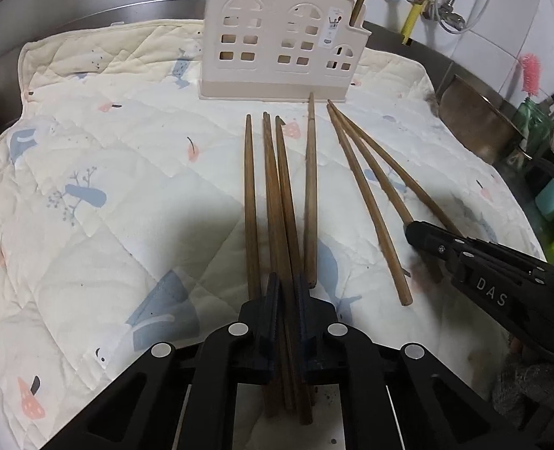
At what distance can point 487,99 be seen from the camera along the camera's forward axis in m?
0.354

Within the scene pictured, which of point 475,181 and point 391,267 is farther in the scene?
point 475,181

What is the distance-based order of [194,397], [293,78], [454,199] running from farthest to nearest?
[293,78], [454,199], [194,397]

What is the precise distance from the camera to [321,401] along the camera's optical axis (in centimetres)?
10.2

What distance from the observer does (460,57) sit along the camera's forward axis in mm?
387

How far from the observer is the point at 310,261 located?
5.78 inches

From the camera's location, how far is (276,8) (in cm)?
17.1

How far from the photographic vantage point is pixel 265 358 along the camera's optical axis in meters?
0.067

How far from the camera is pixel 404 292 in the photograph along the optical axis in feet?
0.466

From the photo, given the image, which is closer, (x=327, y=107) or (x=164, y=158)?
(x=164, y=158)

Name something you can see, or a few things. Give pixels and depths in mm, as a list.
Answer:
- cream utensil holder (281,44): 209 mm

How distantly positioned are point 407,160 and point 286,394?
252 mm

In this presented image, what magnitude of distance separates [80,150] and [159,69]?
0.537ft

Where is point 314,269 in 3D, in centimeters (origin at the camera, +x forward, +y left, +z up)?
(14.4, -2.2, -2.6)

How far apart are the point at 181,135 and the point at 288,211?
0.398 ft

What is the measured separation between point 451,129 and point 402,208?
0.943 ft

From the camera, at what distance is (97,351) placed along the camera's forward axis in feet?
0.309

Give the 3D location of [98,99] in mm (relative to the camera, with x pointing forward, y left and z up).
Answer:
(215, 217, 148)
